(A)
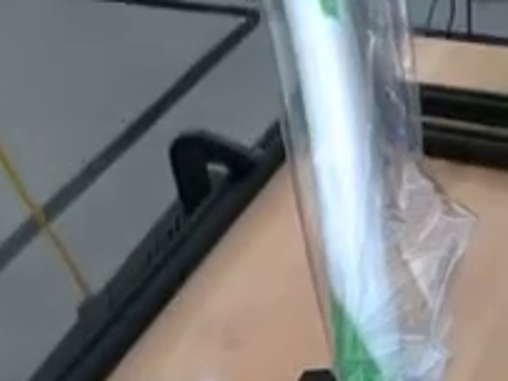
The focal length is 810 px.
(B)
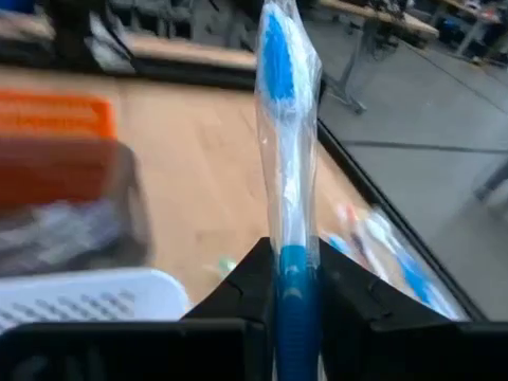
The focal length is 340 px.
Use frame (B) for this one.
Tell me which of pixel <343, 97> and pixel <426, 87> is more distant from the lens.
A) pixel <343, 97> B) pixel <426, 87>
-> B) pixel <426, 87>
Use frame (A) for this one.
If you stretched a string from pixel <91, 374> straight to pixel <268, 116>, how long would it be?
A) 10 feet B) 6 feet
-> B) 6 feet
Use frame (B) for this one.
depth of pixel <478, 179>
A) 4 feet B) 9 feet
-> B) 9 feet
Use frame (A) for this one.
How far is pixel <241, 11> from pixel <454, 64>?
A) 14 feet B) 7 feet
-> B) 7 feet
